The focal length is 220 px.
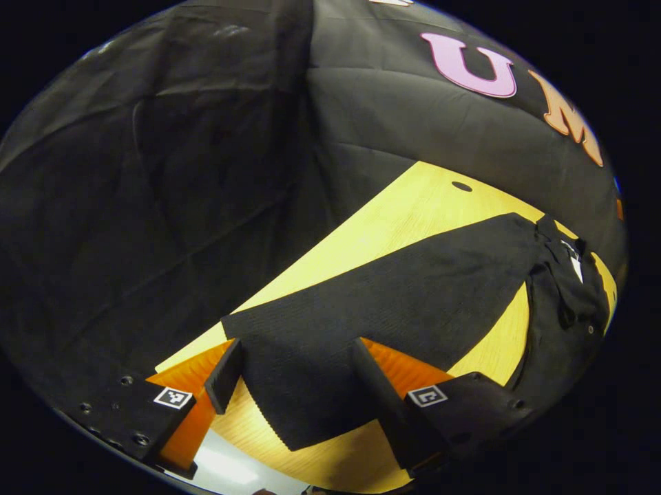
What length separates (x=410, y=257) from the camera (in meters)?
0.22

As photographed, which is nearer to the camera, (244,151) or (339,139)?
(244,151)

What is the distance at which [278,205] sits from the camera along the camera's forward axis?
630mm

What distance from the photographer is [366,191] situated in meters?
0.77

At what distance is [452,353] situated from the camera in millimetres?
135

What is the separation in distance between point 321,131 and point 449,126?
1.492ft

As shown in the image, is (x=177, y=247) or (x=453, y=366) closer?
(x=453, y=366)

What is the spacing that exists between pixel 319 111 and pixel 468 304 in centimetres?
79.3

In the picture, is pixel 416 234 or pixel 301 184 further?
pixel 301 184

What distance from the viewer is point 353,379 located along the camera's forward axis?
11.9cm

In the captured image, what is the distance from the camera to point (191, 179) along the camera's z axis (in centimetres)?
32.7

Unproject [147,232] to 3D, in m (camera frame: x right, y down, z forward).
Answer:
(-0.309, -0.031, 0.275)

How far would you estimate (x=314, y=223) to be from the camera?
86.5 centimetres

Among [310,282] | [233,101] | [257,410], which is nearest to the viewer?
[257,410]

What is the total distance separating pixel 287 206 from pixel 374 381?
2.135 feet

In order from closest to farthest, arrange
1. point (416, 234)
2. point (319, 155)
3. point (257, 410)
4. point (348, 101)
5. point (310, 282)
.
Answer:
point (257, 410) < point (310, 282) < point (416, 234) < point (348, 101) < point (319, 155)

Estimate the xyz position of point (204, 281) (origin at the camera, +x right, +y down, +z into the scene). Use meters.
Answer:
(-0.293, 0.092, 0.443)

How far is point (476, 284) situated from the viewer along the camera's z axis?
0.19 metres

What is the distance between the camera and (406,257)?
22.2 centimetres

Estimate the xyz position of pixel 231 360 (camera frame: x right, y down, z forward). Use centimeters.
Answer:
(-5.7, 7.8, 10.5)

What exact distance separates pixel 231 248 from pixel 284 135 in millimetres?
389

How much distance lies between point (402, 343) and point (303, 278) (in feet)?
0.35

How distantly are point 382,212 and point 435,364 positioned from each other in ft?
0.76
